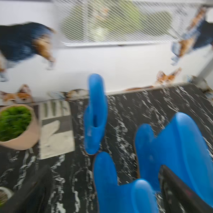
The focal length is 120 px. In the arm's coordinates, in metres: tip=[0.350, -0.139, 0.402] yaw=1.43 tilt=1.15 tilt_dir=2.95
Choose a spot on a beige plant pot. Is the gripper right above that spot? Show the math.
Beige plant pot: pixel (13, 125)
Spot straight below the gripper: (93, 199)
Error right in the image ≈ -0.281 m
Error up in the image ≈ 0.178 m
Image right, in the arm's axes = (cos(yaw), sin(yaw)) = (cos(1.43), sin(1.43)) = (0.140, 0.990)
Image up, in the arm's axes = (-sin(yaw), cos(yaw)) = (-0.990, 0.140)
Move = error right · image right + error up · image up = -0.281 · (0.140, 0.990) + 0.178 · (-0.990, 0.140) = (-0.216, -0.253) m
Goal = tip + move = (0.350, -0.139) + (-0.216, -0.253) = (0.134, -0.392) m
Distance to move = √((-0.216)² + (-0.253)²) = 0.333 m
Lined up (within 0.02 m)? 0.333 ≥ 0.02, so no
